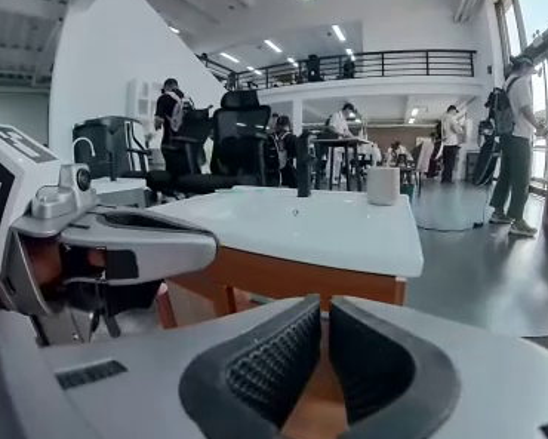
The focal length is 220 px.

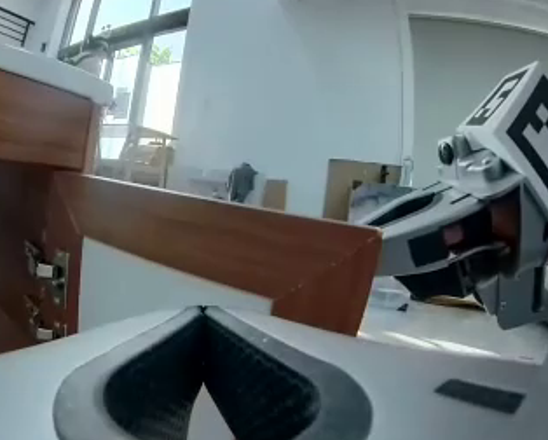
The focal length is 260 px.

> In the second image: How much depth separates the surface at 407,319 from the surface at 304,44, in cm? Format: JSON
{"value_cm": 74}
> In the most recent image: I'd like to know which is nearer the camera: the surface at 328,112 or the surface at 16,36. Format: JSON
{"value": "surface at 328,112"}
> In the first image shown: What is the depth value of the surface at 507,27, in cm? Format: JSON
{"value_cm": 219}
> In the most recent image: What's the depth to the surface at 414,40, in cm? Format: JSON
{"value_cm": 231}
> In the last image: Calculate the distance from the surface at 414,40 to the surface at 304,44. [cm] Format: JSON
{"value_cm": 117}
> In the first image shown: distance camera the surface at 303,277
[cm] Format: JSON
{"value_cm": 35}
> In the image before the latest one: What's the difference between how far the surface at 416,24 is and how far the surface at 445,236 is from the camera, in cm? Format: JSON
{"value_cm": 278}
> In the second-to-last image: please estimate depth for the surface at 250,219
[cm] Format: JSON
{"value_cm": 48}
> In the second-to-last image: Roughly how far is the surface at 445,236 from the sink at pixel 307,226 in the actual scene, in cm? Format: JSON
{"value_cm": 174}
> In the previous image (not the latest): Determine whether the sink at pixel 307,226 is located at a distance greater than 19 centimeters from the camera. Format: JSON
{"value": true}
